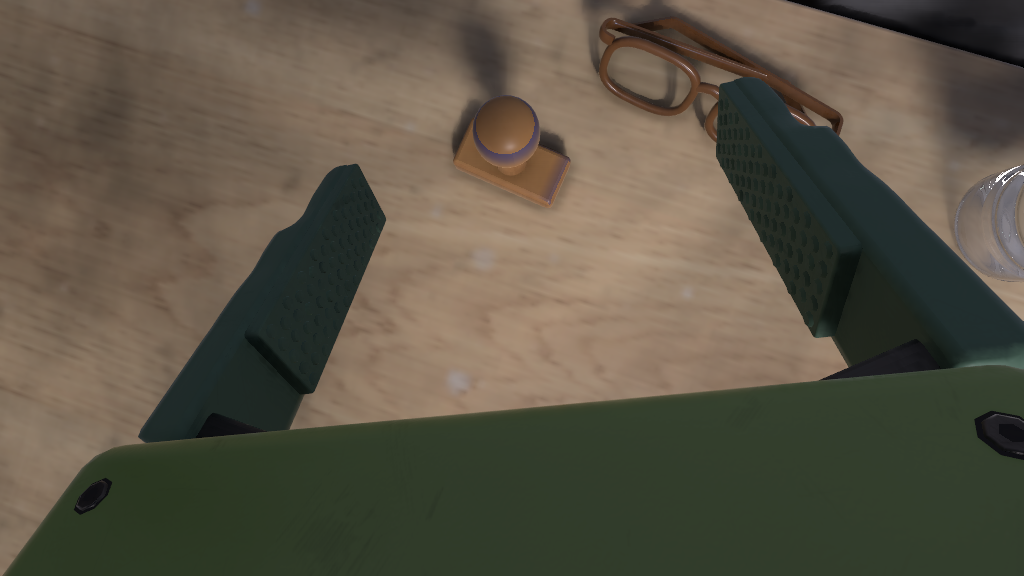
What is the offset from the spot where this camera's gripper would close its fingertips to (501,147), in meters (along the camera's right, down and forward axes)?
(-0.011, -0.024, 0.067)

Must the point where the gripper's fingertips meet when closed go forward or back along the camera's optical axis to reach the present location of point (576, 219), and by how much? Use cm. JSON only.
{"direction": "forward", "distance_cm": 13.6}

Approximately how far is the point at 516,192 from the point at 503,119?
6.6cm

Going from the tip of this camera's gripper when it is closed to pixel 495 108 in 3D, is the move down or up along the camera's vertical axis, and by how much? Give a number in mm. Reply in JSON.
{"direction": "up", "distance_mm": 40}

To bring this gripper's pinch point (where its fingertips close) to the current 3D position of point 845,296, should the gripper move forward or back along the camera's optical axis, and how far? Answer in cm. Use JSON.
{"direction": "back", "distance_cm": 6.2}

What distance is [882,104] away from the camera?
10.62 inches

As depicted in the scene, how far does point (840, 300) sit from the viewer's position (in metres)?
0.080

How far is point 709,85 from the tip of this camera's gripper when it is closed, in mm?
154

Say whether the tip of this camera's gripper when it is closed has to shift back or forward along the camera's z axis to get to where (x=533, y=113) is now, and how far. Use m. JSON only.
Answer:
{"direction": "forward", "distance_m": 0.069}

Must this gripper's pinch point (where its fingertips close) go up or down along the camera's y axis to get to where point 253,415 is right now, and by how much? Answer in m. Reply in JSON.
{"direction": "down", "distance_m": 0.064}

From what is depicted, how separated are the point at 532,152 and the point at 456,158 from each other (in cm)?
6.3

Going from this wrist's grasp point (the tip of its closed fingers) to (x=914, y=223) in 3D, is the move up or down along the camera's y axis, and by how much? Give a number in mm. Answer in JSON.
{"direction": "down", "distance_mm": 28}

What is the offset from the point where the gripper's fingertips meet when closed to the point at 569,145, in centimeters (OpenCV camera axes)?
(2.8, -4.6, 13.7)

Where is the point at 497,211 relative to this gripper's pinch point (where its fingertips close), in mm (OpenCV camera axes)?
(-15, -7, 139)

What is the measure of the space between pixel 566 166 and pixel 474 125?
0.227ft

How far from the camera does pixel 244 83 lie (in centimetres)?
28.9

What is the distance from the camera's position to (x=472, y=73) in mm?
282

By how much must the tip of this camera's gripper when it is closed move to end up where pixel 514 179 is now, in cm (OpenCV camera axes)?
(-0.5, -2.2, 12.2)

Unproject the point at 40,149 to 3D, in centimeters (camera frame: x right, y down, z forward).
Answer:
(-29.7, -8.7, 29.5)

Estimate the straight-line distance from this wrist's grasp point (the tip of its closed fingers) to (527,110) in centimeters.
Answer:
7.8
